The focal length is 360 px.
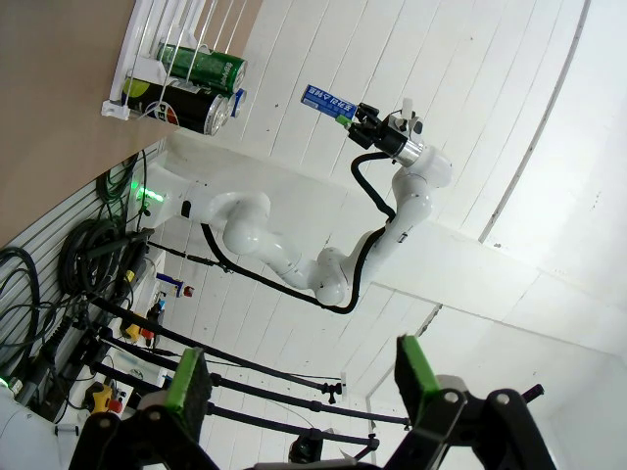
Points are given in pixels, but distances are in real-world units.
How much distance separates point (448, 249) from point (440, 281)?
0.885 feet

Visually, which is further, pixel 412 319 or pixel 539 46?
pixel 412 319

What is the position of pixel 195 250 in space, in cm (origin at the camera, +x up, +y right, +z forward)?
(-7.8, -78.0, 231.2)

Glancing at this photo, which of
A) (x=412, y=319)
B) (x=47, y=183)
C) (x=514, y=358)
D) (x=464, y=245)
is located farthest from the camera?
(x=514, y=358)

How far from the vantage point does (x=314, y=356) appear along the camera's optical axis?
2.874 m

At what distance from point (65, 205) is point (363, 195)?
1.831 metres

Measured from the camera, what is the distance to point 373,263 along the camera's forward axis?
94.2cm

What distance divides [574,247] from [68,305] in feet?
10.731

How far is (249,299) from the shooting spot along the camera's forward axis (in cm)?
257.8

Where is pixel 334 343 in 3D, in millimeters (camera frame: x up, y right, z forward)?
(-853, 193, 2806)

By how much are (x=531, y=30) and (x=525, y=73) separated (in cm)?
31.1

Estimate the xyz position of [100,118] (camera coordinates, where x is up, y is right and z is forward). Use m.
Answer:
(0.153, -0.269, 0.380)

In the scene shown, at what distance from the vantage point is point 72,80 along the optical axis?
11.26 inches

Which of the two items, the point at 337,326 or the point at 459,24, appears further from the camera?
the point at 337,326

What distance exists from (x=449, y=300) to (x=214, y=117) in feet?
8.387

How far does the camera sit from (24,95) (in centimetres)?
22.1

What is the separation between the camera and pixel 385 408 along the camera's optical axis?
10.469 feet

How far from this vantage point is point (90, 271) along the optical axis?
2.402 ft

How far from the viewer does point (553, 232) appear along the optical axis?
2.343 metres

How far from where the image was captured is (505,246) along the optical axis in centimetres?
239.3

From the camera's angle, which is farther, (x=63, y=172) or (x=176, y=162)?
(x=176, y=162)

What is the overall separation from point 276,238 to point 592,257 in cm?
297.0

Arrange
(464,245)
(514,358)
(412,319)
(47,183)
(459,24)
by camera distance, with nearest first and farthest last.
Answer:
(47,183), (459,24), (464,245), (412,319), (514,358)
